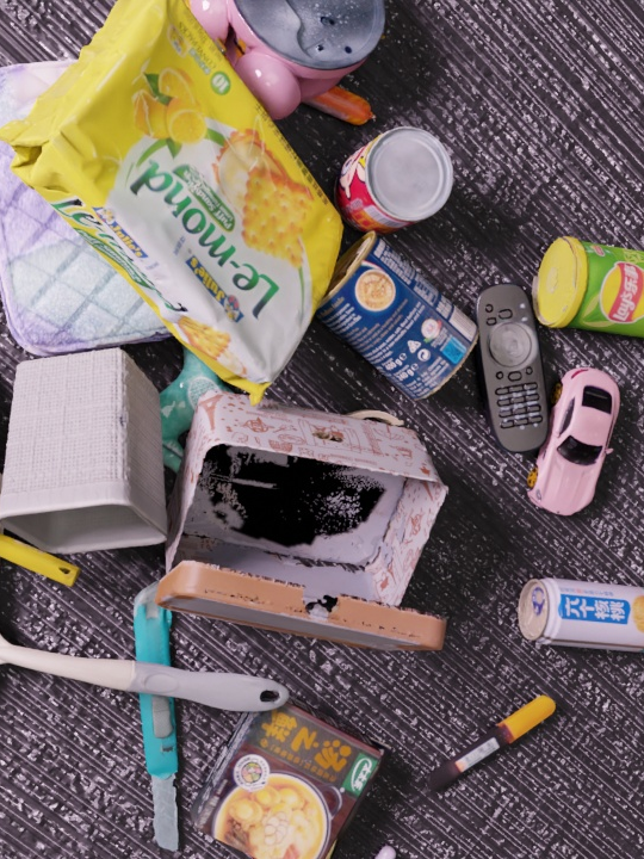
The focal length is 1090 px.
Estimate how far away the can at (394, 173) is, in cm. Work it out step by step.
Opposite edges: (337, 183), (453, 182)
Real span across the line of sight ~ 8.5 cm
Span in pixels = sqrt((453 - 337)**2 + (183 - 182)**2) = 116 px
Distance = focal length * real span / span in pixels = 1090 * 8.5 / 116 = 79.9 cm
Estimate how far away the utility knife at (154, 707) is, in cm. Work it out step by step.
Opposite edges: (152, 582), (162, 848)
Real span across the line of sight ~ 19.9 cm
Span in pixels = sqrt((162 - 152)**2 + (848 - 582)**2) = 266 px
Distance = focal length * real span / span in pixels = 1090 * 19.9 / 266 = 81.5 cm
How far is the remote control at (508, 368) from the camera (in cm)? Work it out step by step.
Opposite edges: (498, 284), (523, 453)
Real span across the line of sight ~ 13.6 cm
Span in pixels = sqrt((523 - 498)**2 + (453 - 284)**2) = 171 px
Distance = focal length * real span / span in pixels = 1090 * 13.6 / 171 = 86.7 cm
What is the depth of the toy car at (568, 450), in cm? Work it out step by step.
Opposite edges: (600, 370), (552, 513)
Real span across the line of sight ~ 12.3 cm
Span in pixels = sqrt((600 - 552)**2 + (513 - 370)**2) = 151 px
Distance = focal length * real span / span in pixels = 1090 * 12.3 / 151 = 88.8 cm
